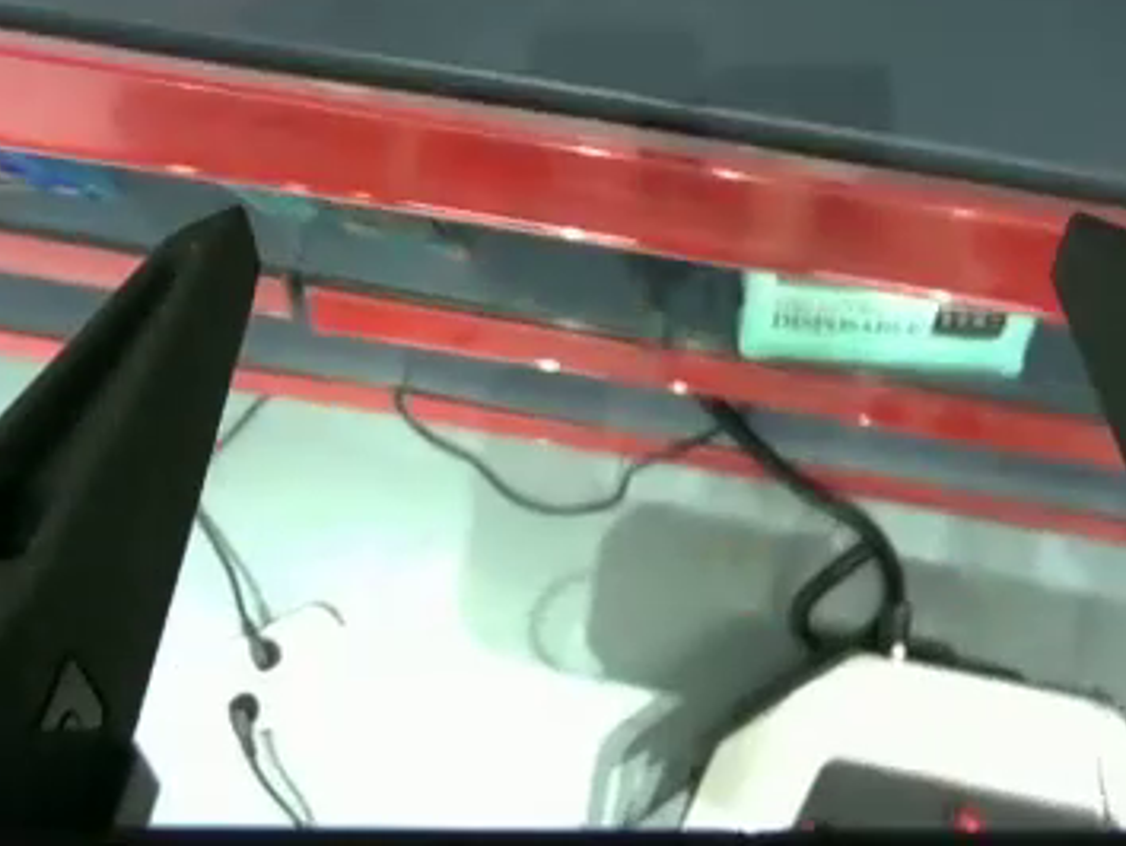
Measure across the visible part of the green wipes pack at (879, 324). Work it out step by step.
True size ≈ 17.9 cm
Opposite edges: (739, 314), (1031, 336)
Apparent size = √((1031 - 739)² + (336 - 314)²) = 293 px
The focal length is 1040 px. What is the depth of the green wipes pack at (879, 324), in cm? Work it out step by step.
Depth = focal length × true size / apparent size = 1040 × 17.9 / 293 = 63.5 cm
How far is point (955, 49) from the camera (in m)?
0.261
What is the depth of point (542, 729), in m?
1.125
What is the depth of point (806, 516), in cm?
112.7
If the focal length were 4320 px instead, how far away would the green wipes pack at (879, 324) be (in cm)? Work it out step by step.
Depth = focal length × true size / apparent size = 4320 × 17.9 / 293 = 263.9 cm
